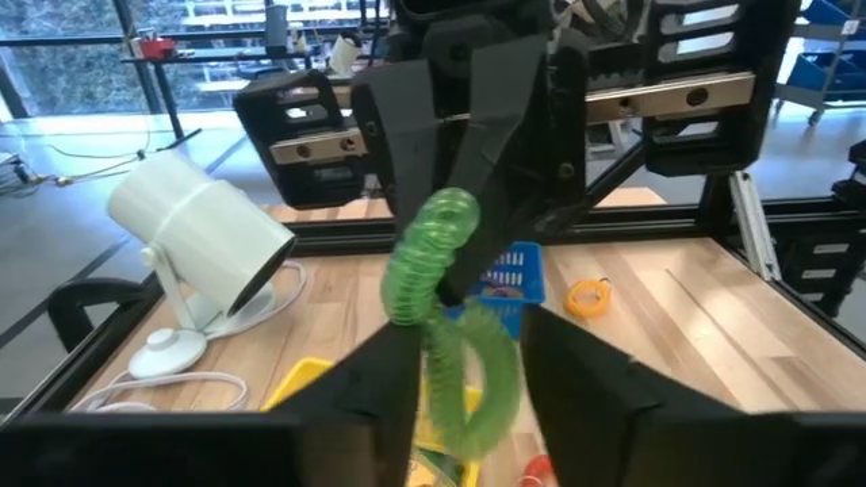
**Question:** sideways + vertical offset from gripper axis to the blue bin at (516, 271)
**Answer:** 81 millimetres to the right, 143 millimetres down

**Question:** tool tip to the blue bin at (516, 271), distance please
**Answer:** 407 millimetres

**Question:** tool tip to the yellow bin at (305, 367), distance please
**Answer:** 266 millimetres

